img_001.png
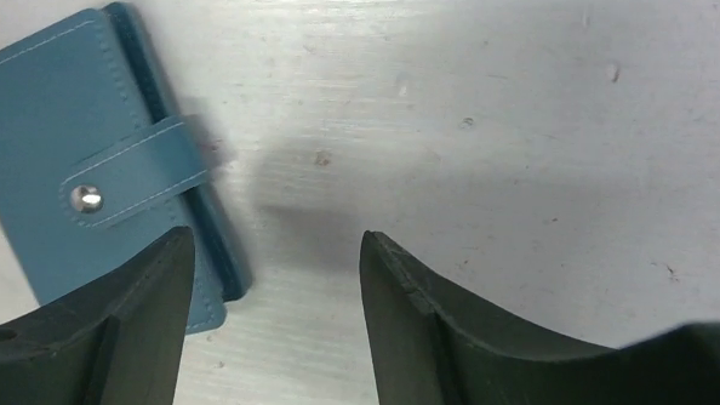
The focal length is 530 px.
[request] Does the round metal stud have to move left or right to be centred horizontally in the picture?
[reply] right
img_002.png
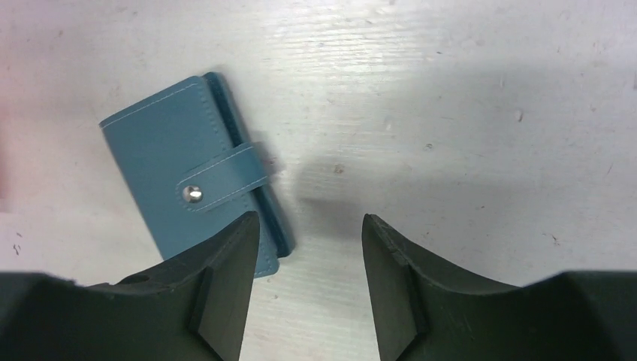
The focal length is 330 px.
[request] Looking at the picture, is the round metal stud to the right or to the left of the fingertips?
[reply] left
